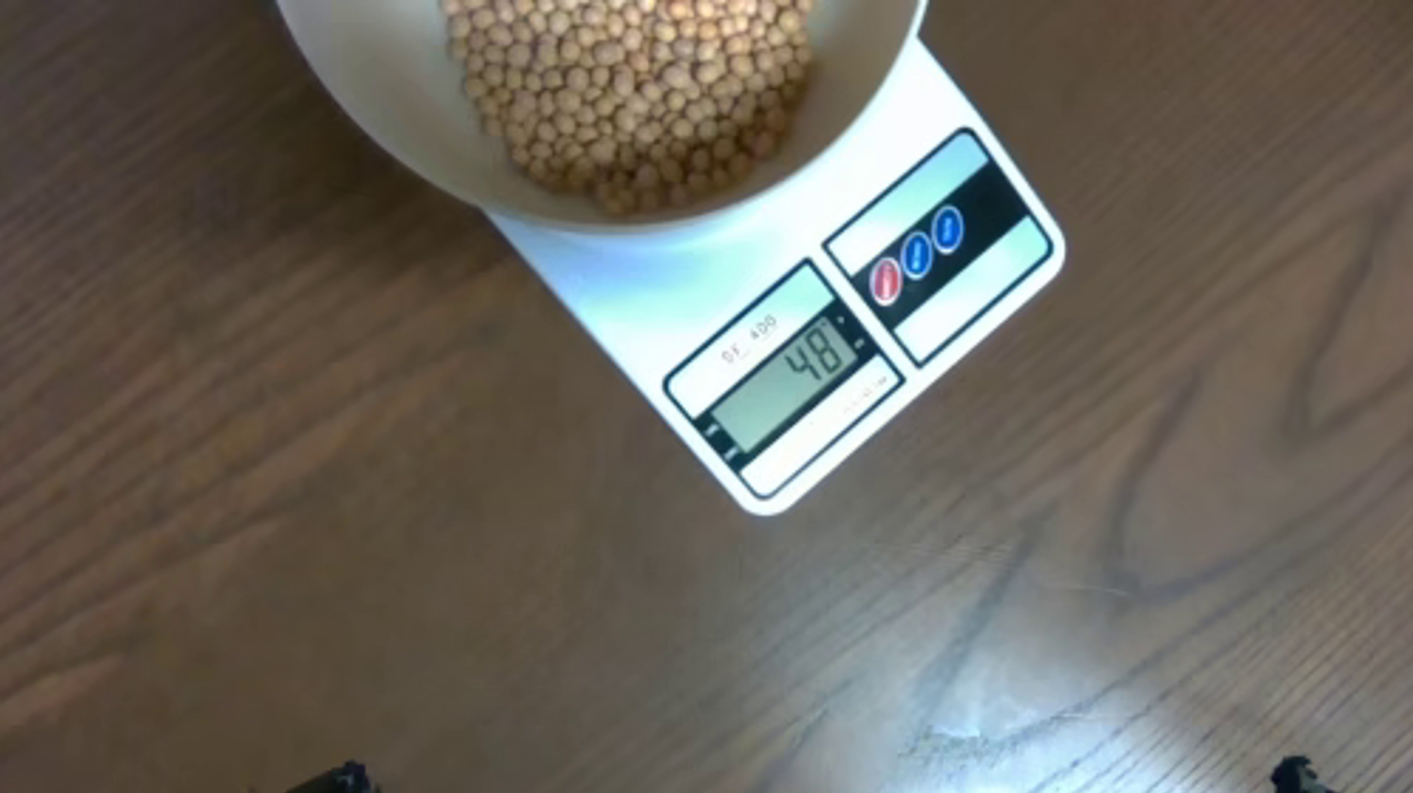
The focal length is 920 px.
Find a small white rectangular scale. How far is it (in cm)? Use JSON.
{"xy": [782, 324], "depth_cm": 31.7}
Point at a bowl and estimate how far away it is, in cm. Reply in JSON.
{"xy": [366, 75], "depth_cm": 23.7}
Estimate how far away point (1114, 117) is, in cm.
34.7
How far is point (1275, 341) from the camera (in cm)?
35.7
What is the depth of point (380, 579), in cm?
32.3
